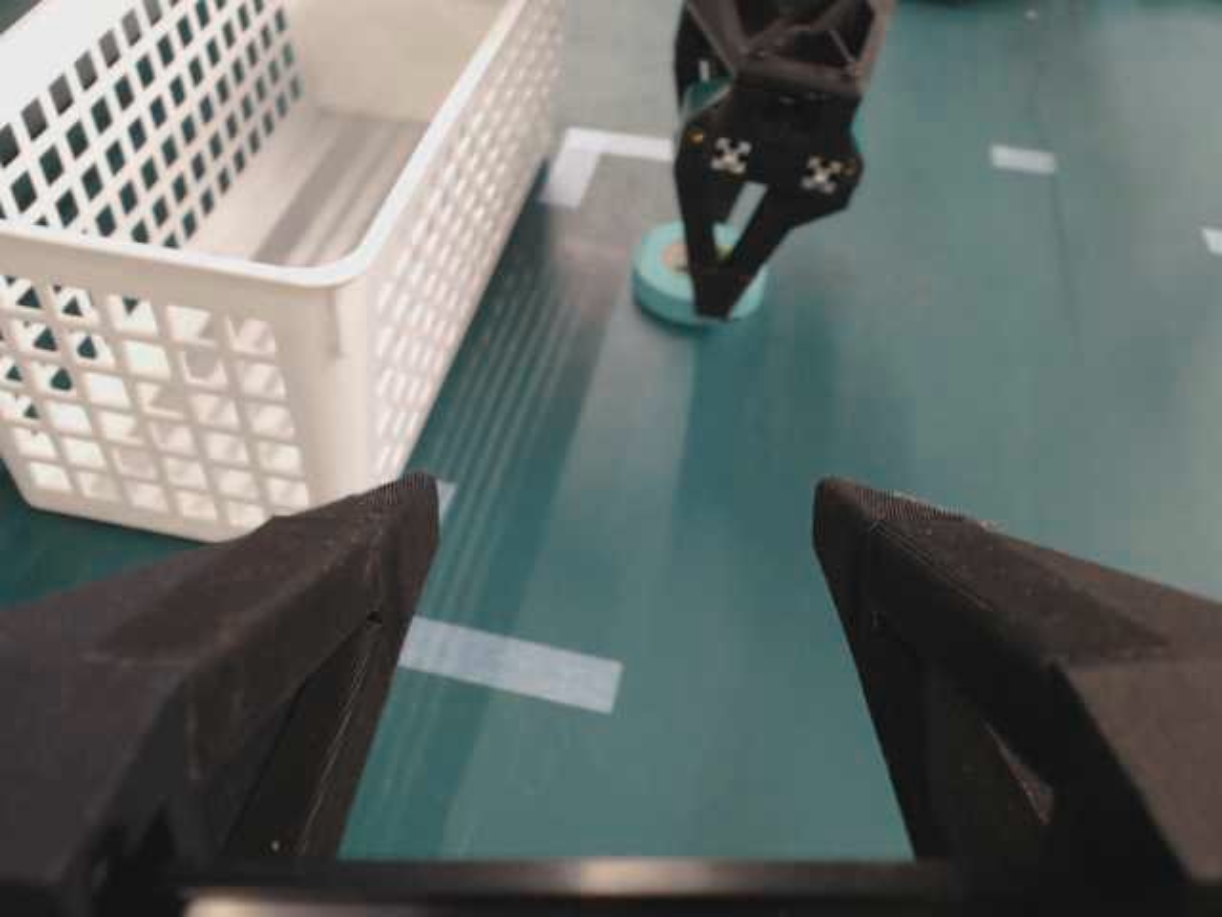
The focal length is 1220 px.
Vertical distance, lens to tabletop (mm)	293
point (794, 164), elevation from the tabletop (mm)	87
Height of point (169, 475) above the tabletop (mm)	38
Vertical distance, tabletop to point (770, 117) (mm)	103
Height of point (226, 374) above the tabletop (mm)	87
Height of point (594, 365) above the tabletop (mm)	0
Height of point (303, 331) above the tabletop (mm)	108
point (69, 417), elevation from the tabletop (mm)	52
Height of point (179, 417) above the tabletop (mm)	65
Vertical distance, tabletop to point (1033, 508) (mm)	0
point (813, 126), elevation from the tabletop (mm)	102
